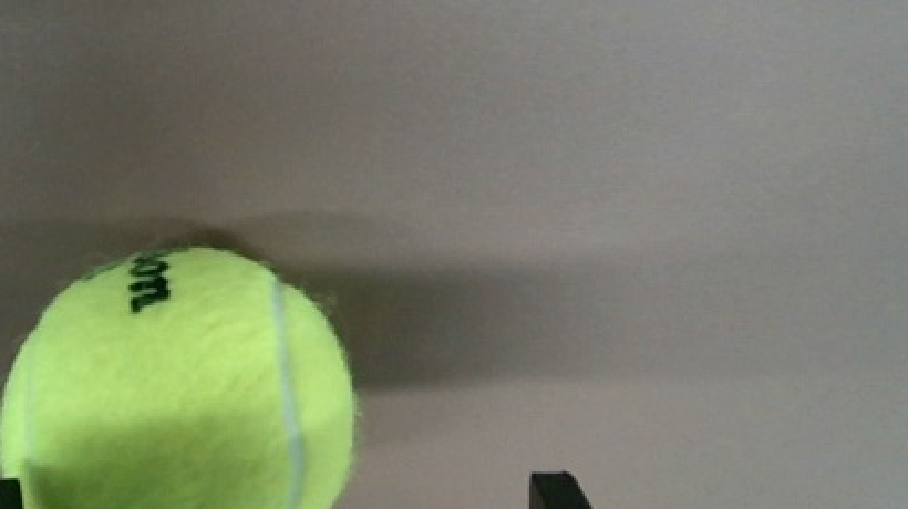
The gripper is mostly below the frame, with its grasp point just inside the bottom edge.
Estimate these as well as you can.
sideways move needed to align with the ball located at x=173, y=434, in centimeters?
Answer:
left: 1.6
